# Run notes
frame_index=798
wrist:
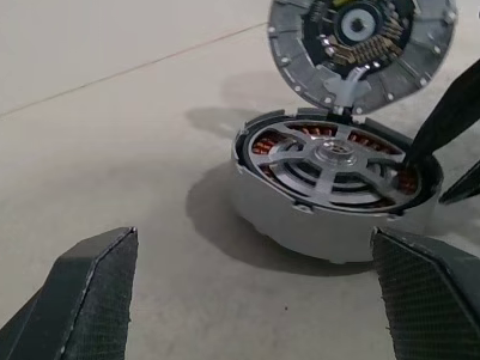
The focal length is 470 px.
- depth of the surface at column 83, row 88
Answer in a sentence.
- Relative to the camera, the surface at column 83, row 88 sits at a depth of 33.6 cm.
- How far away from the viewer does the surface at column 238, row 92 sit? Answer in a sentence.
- From the viewpoint of this photo, the surface at column 238, row 92 is 33.5 cm away.
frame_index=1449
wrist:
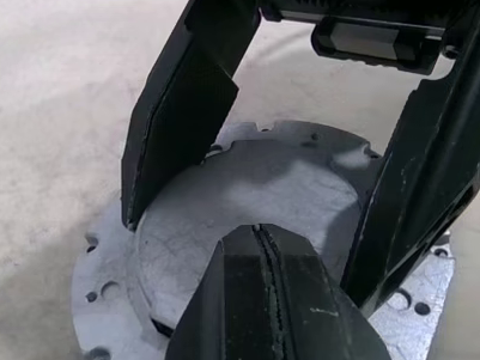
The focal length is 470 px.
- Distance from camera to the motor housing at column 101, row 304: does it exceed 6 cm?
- yes
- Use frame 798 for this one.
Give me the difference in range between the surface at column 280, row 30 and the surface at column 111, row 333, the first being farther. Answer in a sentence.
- Taking the surface at column 111, row 333 as the reference, the surface at column 280, row 30 is farther away by 15.2 cm.
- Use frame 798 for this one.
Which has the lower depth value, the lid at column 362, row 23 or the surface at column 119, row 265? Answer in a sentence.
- In the comparison between the lid at column 362, row 23 and the surface at column 119, row 265, the closer to the camera is the surface at column 119, row 265.
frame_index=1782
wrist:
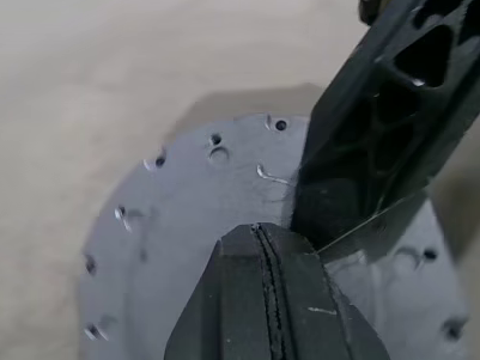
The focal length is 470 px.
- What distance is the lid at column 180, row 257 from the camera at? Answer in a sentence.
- From where the picture was taken, the lid at column 180, row 257 is about 10.8 cm away.
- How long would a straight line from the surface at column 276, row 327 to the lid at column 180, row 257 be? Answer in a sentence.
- Measured in 3D, the distance from the surface at column 276, row 327 to the lid at column 180, row 257 is 4.7 cm.
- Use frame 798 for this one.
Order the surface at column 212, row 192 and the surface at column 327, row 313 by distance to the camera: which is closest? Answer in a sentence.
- Of the surface at column 212, row 192 and the surface at column 327, row 313, the camera is closer to the surface at column 327, row 313.
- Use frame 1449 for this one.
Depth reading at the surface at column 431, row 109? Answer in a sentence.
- The camera sees the surface at column 431, row 109 at a depth of 9.5 cm.
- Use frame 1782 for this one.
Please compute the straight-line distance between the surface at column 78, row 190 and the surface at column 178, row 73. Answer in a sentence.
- The straight-line distance between the surface at column 78, row 190 and the surface at column 178, row 73 is 7.4 cm.
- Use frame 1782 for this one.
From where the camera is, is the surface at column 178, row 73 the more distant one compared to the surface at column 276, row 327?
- yes
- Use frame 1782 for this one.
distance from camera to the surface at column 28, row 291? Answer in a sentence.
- The depth of the surface at column 28, row 291 is 16.3 cm.
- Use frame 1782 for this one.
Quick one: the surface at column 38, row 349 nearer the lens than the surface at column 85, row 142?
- yes
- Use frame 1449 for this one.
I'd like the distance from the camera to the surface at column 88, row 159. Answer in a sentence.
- The z-distance from the camera to the surface at column 88, row 159 is 19.5 cm.
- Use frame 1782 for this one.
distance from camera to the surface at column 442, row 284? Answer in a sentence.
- The surface at column 442, row 284 sits 9.8 cm from the camera.
